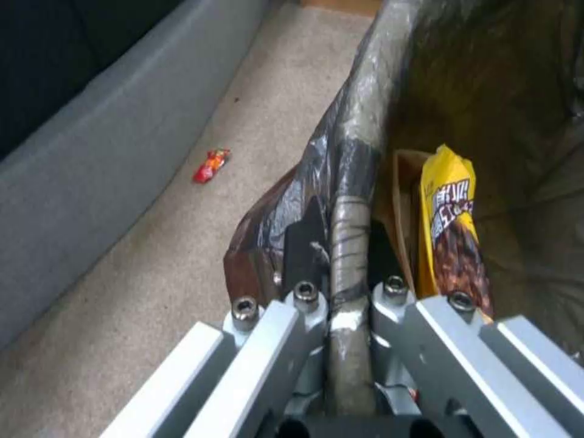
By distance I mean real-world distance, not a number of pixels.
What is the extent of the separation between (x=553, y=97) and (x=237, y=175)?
483mm

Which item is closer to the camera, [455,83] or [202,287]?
[455,83]

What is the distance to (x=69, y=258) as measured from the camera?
1.429 ft

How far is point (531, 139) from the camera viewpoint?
206mm

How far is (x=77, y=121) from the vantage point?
0.377m

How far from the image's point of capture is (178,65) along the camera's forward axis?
1.694 feet

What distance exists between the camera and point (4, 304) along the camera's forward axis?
0.382 metres

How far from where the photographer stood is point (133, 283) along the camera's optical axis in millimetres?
468

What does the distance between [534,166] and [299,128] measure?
485 mm

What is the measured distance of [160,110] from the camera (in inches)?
19.54

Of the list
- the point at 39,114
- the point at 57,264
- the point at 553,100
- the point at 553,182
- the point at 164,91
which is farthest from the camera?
the point at 164,91

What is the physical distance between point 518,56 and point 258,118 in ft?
1.789

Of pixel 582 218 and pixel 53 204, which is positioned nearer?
pixel 582 218

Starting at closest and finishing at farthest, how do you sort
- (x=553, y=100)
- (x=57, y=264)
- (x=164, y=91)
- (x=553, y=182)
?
(x=553, y=100) → (x=553, y=182) → (x=57, y=264) → (x=164, y=91)

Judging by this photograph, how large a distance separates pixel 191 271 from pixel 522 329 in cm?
46.5

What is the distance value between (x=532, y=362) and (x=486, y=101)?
0.572ft

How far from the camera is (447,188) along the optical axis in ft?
0.686

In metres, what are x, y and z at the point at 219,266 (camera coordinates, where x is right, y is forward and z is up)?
(-0.119, 0.487, -0.057)

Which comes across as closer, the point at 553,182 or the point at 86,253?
the point at 553,182

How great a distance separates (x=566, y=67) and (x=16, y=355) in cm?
63.5

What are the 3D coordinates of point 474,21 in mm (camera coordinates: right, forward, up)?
(96, 153, 78)

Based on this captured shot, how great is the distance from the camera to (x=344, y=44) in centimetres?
83.4

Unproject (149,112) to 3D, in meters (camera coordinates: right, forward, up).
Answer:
(-0.229, 0.475, 0.131)
